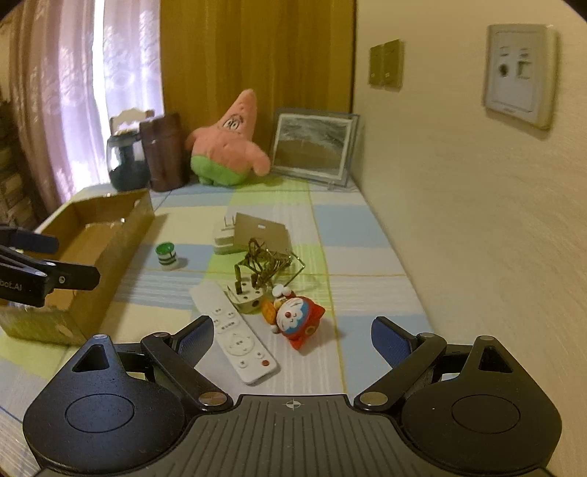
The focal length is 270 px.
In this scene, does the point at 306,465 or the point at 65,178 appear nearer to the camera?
the point at 306,465

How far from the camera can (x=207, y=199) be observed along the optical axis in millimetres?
588

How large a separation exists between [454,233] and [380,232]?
21.1 centimetres

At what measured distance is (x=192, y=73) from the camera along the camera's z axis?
1.849ft

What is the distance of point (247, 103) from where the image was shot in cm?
57.8

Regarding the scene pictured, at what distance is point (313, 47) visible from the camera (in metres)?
0.543

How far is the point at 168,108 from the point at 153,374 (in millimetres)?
748

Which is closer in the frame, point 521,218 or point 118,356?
point 118,356

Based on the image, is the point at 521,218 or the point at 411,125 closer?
the point at 521,218

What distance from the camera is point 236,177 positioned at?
614mm

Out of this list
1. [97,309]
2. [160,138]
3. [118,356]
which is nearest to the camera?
[118,356]

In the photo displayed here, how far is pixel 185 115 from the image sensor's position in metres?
0.629

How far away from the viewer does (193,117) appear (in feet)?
2.087

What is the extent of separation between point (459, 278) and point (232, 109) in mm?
605

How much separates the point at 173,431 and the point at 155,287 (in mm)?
359

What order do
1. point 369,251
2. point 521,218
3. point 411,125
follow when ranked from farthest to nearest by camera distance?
1. point 369,251
2. point 411,125
3. point 521,218

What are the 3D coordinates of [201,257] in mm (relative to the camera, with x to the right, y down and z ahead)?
(-143, 5, 417)

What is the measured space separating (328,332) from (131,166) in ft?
2.156

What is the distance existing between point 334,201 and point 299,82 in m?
0.332

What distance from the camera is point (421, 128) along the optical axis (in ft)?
1.025

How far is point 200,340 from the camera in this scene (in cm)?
10.9

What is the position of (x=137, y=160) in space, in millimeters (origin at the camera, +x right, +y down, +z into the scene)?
(-421, -253, 632)

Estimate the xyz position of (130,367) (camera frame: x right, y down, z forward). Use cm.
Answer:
(-5.5, 3.9, 7.6)
